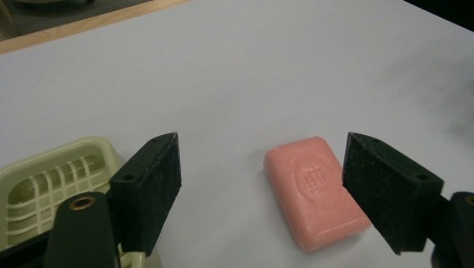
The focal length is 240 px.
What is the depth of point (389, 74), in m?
0.284
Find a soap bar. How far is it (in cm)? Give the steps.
Location: (324, 216)
Edges: (294, 142), (336, 240)
Span in the image = √((336 - 294)² + (240 - 142)²) = 107 px
Physical span ≈ 7.3 cm
Depth = focal length × physical span / span in the image = 240 × 7.3 / 107 = 16.4 cm
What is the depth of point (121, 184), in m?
0.065
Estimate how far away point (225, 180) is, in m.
0.200
